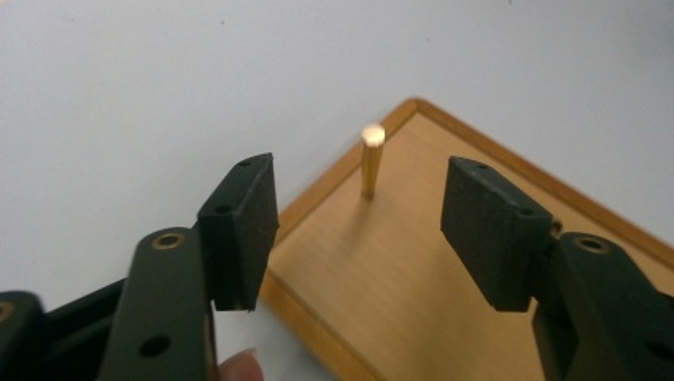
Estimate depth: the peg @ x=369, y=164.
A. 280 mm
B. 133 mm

B.

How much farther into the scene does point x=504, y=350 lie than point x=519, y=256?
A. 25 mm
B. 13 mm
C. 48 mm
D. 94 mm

C.

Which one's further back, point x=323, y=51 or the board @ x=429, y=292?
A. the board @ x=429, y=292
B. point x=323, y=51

B.

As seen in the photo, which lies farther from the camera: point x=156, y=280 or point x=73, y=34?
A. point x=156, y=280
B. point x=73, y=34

B.

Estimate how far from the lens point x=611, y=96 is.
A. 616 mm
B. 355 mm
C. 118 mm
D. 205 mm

D.

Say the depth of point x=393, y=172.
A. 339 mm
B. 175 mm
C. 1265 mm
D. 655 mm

B.

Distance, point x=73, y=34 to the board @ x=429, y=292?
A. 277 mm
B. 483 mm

A.

